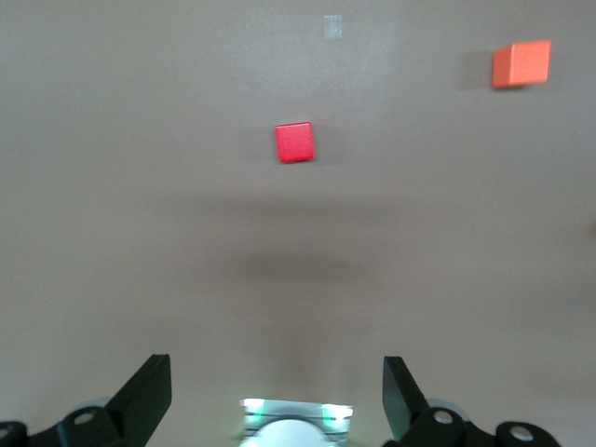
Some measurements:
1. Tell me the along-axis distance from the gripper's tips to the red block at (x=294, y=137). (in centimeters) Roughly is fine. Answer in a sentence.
Moving straight along its axis, the tool tip reaches the level of the red block at (x=294, y=137) after 35 cm.
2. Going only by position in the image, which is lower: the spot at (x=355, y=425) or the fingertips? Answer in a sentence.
In the image, the spot at (x=355, y=425) appears lower than the fingertips.
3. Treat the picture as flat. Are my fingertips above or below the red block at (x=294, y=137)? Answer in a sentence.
In the picture, the fingertips are below the red block at (x=294, y=137).
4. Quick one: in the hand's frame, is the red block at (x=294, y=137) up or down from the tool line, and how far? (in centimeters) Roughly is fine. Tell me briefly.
Move the gripper 16 cm up.
